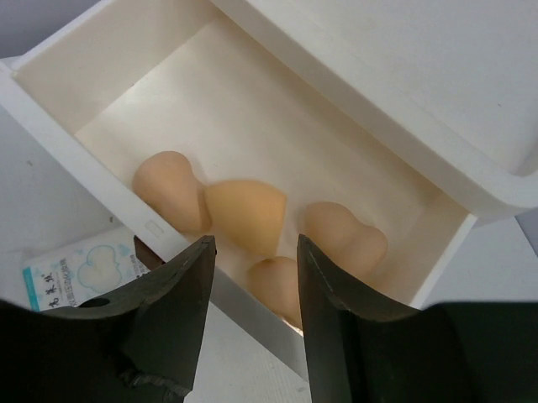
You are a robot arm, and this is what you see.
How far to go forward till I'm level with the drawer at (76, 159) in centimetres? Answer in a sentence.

The approach depth from the fingertips to the drawer at (76, 159) is about 3.7cm.

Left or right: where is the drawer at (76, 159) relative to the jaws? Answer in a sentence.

Relative to the gripper, the drawer at (76, 159) is on the left.

